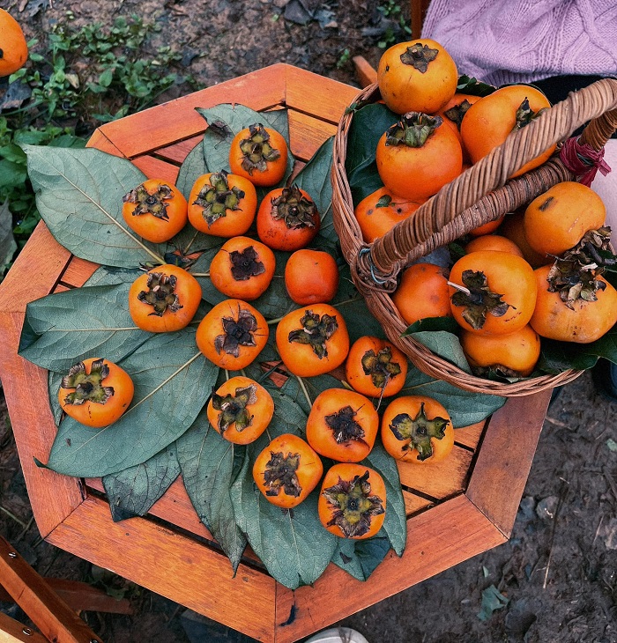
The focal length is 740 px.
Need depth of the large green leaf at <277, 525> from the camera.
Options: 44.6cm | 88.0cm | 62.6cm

62.6cm

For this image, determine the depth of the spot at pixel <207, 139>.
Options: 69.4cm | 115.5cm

69.4cm

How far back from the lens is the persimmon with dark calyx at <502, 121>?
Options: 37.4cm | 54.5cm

54.5cm

